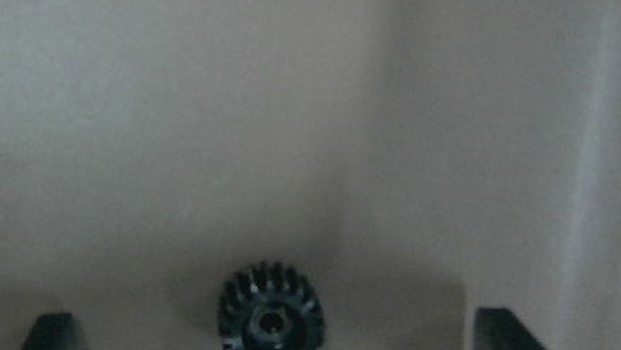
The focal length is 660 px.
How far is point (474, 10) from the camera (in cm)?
13.7
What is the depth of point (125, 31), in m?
0.135
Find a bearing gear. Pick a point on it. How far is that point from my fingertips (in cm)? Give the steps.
Where the fingertips would meet: at (269, 324), depth: about 16.0 cm
Bearing gear: at (269, 309), depth: about 13.8 cm
Forward = object depth - fingertip depth = 13.8 - 16.0 = -2.2 cm
Right of the fingertips: about -0.2 cm
Down from the fingertips: about -1.1 cm
Total distance = sqrt(forward^2 + right^2 + down^2) = sqrt((-2.2)^2 + (-0.2)^2 + (-1.1)^2) = 2.5 cm
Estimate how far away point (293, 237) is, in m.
0.143
